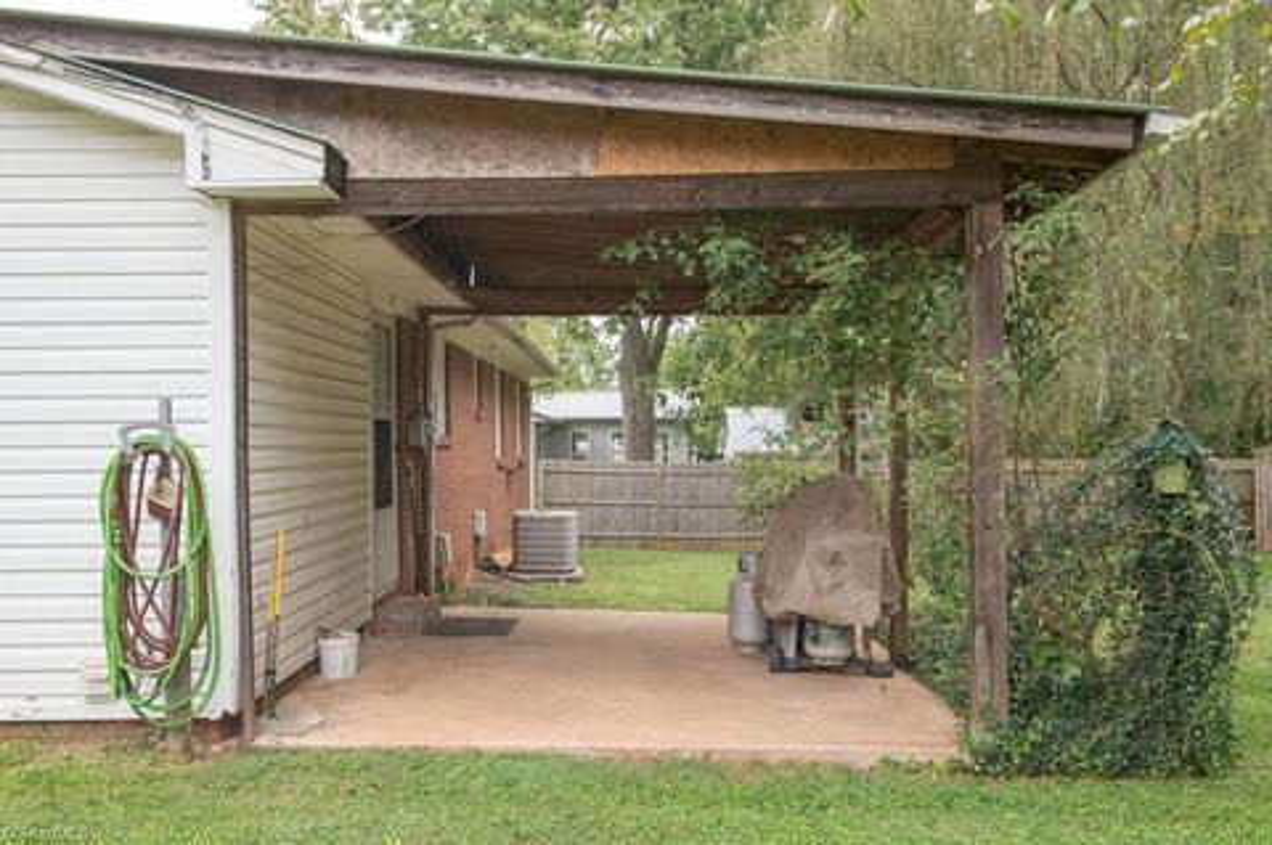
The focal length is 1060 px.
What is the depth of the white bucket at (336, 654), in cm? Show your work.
Endpoints: (338, 629), (338, 679)
Real size ≈ 30.0 cm
Apparent size = 679 - 629 = 50 px
Depth = focal length · real size / apparent size = 1060 · 30.0 / 50 = 636.0 cm
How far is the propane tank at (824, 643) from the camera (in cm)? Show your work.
Endpoints: (801, 643), (854, 643)
Real size ≈ 33.1 cm
Apparent size = 854 - 801 = 53 px
Depth = focal length · real size / apparent size = 1060 · 33.1 / 53 = 662.0 cm
